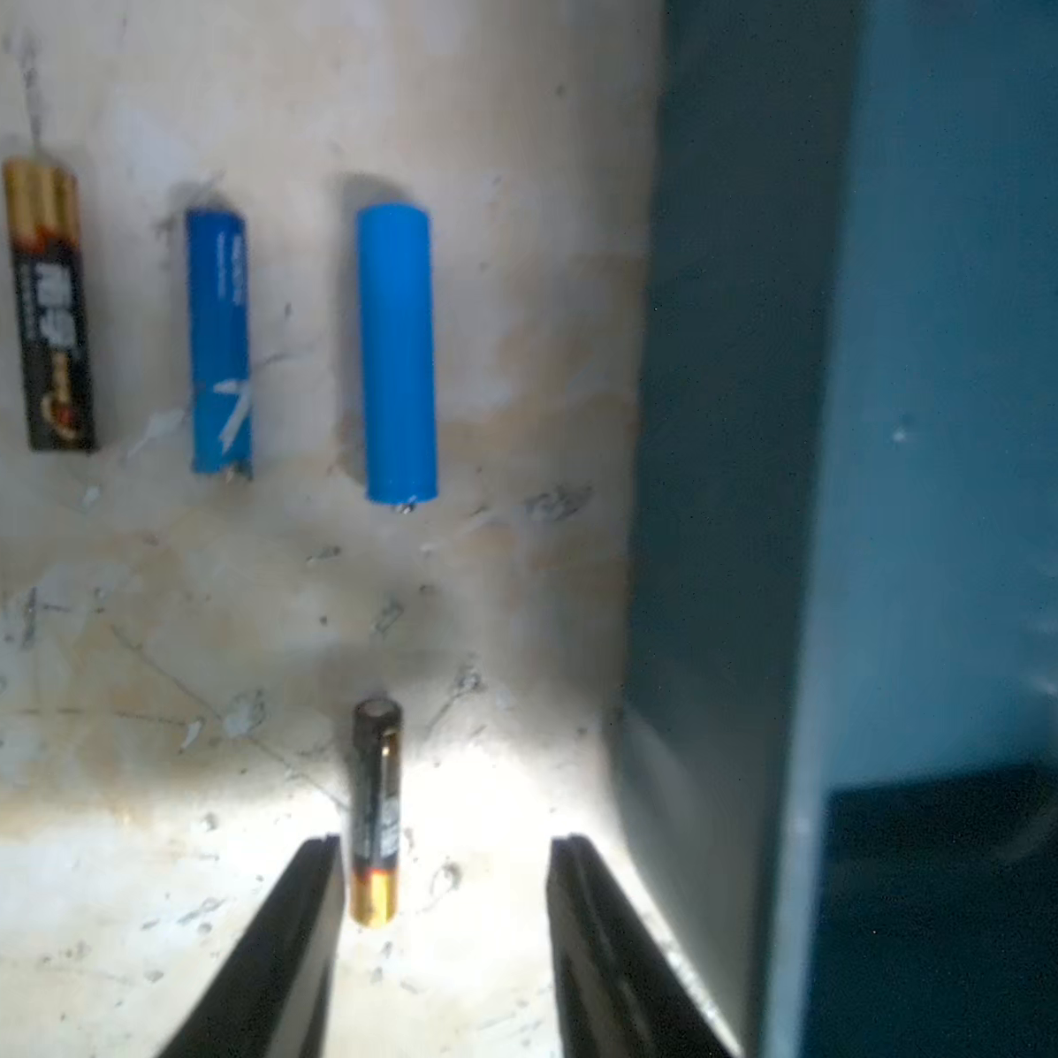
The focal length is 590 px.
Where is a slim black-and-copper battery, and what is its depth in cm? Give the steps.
Pixel: (376, 816)
Opposite edges: (374, 926), (378, 697)
Size in the image = sqrt((378 - 374)^2 + (926 - 697)^2) = 229 px
True size: about 4.5 cm
Depth = focal length * true size / size in the image = 590 * 4.5 / 229 = 11.6 cm
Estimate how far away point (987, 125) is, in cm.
13.3
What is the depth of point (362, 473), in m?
0.12
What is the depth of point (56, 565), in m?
0.11
